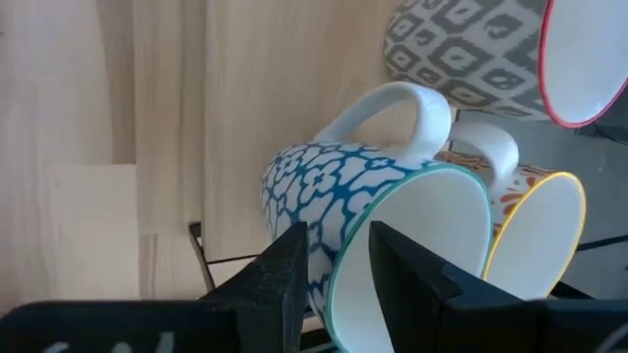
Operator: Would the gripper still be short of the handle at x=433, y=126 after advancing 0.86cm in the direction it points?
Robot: Yes
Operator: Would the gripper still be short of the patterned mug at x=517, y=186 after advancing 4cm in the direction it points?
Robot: Yes
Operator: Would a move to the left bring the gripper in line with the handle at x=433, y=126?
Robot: No
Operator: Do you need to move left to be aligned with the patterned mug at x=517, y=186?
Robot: No
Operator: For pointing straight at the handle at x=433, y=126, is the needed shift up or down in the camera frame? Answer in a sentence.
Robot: Per the wrist feed, pointing the jaws at the handle at x=433, y=126 needs a move up.
